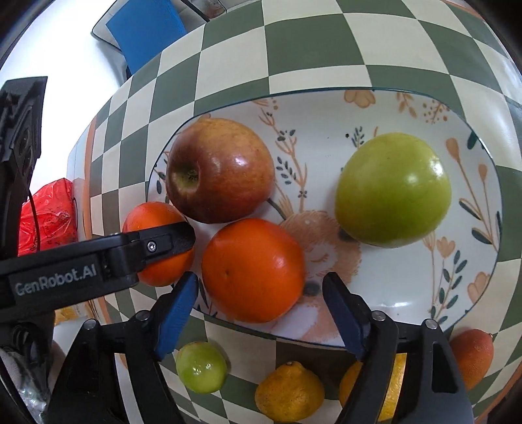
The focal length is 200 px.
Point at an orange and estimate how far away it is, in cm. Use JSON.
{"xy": [253, 270], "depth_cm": 8.8}
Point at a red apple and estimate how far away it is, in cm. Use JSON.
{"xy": [218, 170], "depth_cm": 8.8}
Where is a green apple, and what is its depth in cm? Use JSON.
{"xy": [393, 189], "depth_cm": 6.4}
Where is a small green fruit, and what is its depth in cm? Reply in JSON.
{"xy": [200, 367], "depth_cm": 14.3}
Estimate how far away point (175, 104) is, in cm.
17.7
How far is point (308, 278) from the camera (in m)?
0.13
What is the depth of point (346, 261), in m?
0.12
